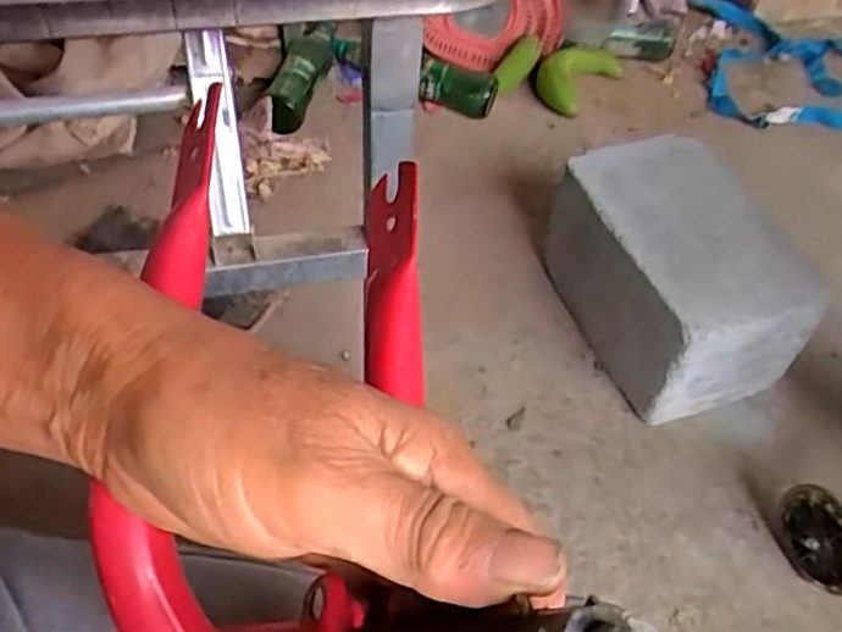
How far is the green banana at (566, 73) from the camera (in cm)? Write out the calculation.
Opposite edges: (545, 105), (609, 51)
Real size ≈ 12.6 cm
Size in pixels = √((609 − 545)² + (105 − 51)²) = 84 px
Focal length ≈ 790 px
Distance from the camera = focal length × real size ÷ size in pixels = 790 × 12.6 ÷ 84 = 118.5 cm
